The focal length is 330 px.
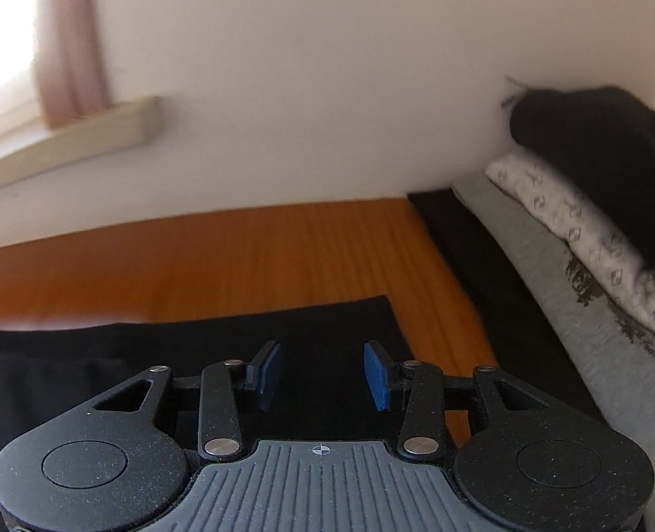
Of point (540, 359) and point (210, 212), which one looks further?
point (210, 212)

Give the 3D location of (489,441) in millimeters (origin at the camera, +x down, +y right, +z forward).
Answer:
(34, 32, 54)

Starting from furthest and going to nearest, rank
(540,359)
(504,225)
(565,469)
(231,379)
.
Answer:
(504,225) > (540,359) > (231,379) > (565,469)

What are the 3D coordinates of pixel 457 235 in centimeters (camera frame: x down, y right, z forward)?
(-2.3, 9.9, 24.3)

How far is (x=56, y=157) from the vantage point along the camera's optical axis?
0.651 feet

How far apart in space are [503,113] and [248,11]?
0.724 feet

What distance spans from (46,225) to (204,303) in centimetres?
21.0

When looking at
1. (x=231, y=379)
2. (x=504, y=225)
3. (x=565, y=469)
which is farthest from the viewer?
(x=504, y=225)

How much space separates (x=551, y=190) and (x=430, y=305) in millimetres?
130

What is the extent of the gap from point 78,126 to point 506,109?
1.150ft

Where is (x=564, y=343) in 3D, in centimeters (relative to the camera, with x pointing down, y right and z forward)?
(4.3, 13.2, 15.1)

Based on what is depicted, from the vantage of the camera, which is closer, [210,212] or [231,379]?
[231,379]

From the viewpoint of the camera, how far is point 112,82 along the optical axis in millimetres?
189

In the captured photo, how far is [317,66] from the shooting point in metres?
0.213

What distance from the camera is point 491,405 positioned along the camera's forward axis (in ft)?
0.222

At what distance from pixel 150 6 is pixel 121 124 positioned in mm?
93

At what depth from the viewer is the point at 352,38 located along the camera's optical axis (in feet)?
0.660

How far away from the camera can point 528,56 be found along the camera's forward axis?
8.23 inches

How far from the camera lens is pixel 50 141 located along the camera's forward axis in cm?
18.8

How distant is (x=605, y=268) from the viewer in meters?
0.156

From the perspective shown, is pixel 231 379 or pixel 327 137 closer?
pixel 231 379

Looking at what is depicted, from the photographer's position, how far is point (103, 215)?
0.846 ft

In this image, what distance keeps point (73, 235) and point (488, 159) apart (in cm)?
40.0
